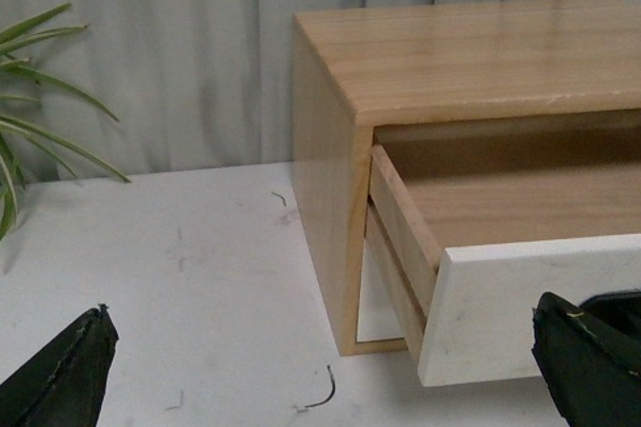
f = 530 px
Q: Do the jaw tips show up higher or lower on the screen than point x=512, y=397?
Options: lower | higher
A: higher
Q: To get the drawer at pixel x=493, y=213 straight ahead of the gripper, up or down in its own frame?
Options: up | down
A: down
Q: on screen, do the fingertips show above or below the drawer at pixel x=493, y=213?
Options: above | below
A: below
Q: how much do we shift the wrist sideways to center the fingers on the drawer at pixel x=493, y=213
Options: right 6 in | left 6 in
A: right 6 in
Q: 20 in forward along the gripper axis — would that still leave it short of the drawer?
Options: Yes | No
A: No
